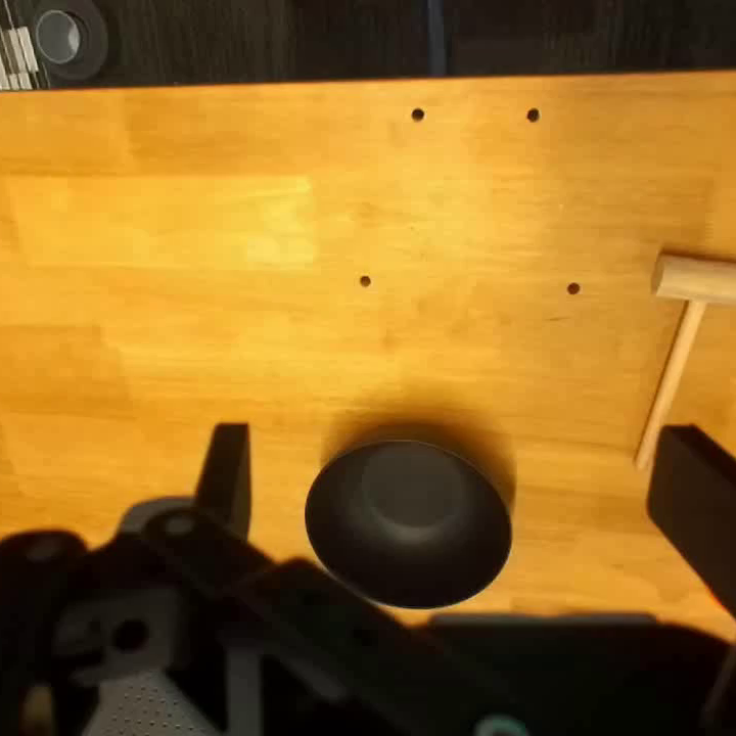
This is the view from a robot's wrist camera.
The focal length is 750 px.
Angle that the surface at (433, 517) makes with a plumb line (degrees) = 88
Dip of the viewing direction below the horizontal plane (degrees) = 63
